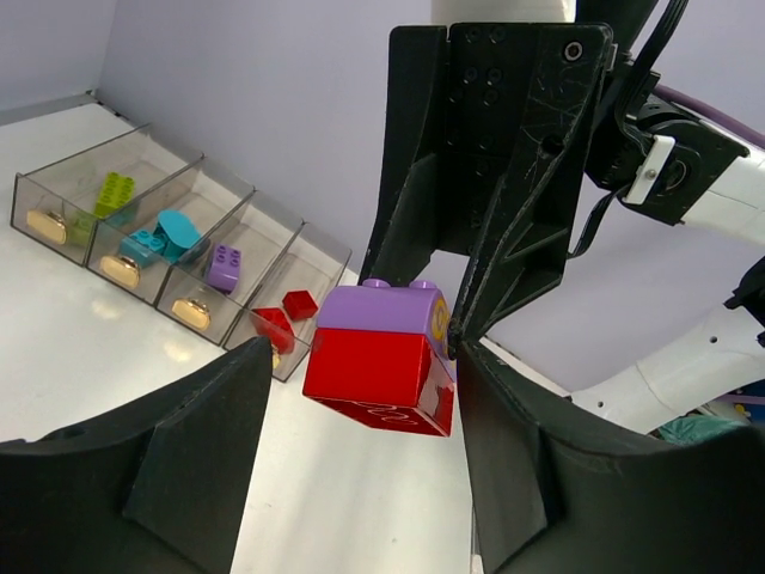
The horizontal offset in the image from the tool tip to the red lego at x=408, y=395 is 13 mm right.
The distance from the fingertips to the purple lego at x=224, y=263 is 417 mm.
